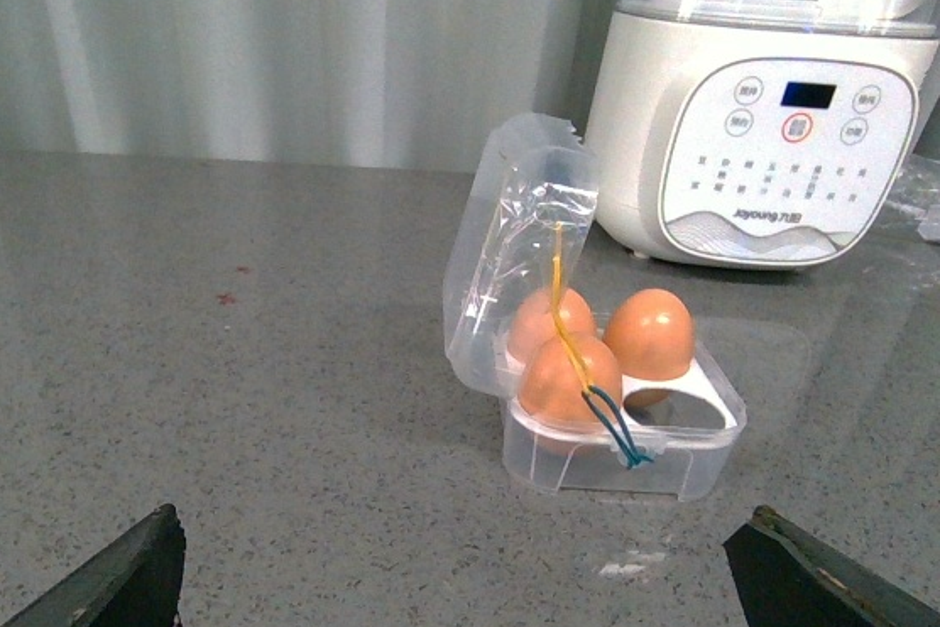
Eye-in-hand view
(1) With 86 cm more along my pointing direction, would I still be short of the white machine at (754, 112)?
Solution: No
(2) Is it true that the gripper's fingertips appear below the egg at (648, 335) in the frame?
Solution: Yes.
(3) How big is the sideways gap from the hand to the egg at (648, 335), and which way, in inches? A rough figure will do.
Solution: 4 in to the right to line up with the egg at (648, 335).
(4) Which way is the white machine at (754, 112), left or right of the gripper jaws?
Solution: right
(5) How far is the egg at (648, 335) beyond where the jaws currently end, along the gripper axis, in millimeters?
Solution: About 191 mm.
